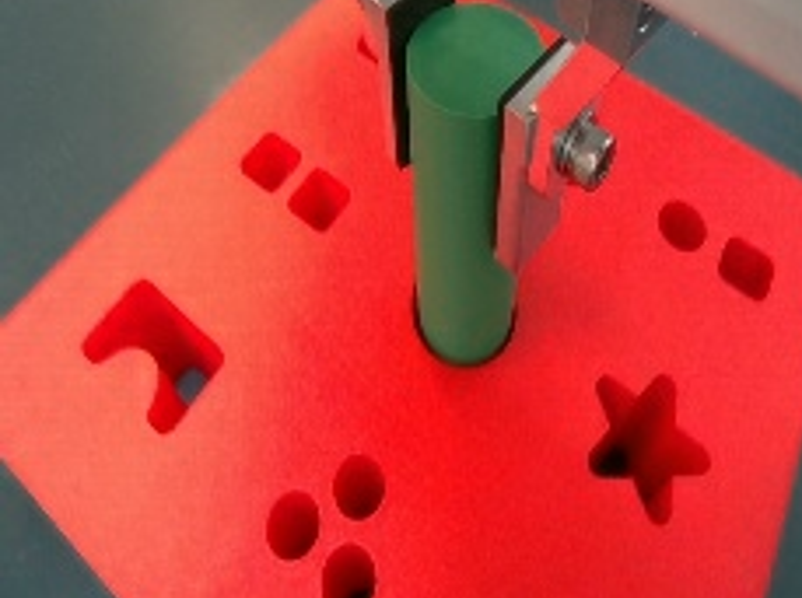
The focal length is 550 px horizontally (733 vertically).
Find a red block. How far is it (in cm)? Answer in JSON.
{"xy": [229, 400], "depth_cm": 16.8}
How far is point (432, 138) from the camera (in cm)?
12.4
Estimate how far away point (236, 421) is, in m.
0.165
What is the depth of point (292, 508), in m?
0.162
